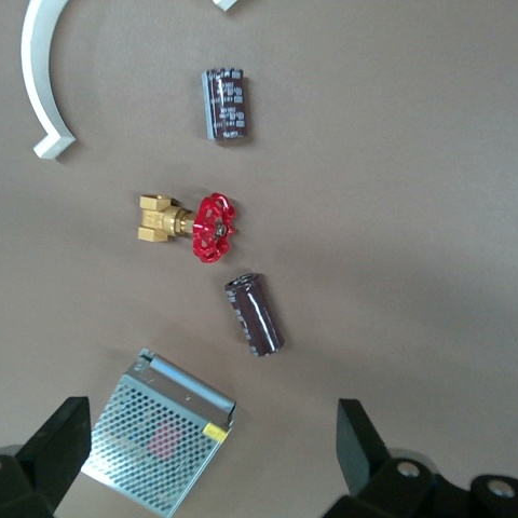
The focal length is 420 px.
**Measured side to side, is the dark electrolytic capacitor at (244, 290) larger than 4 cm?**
No

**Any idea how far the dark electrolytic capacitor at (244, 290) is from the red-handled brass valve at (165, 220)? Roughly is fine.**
Around 8 cm

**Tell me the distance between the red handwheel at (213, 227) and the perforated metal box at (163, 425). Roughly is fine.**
Around 18 cm

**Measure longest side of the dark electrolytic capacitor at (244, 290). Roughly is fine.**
Around 7 cm

